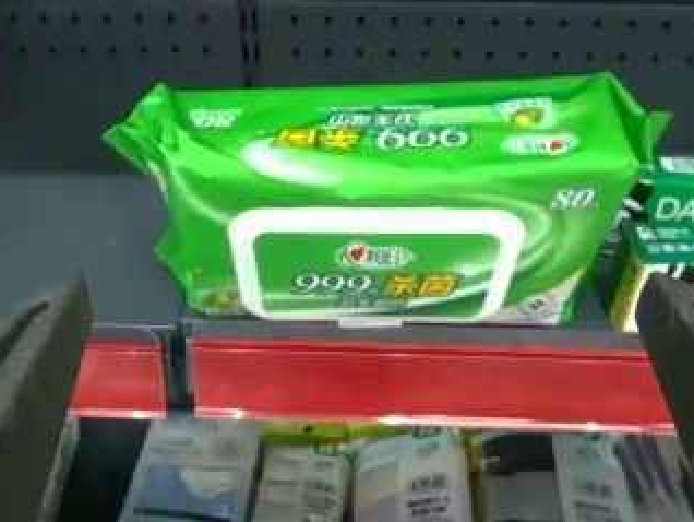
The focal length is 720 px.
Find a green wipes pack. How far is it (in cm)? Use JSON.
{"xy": [372, 206], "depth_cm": 28.0}
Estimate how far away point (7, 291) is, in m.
0.38
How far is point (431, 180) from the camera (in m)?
0.27
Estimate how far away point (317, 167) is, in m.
0.28
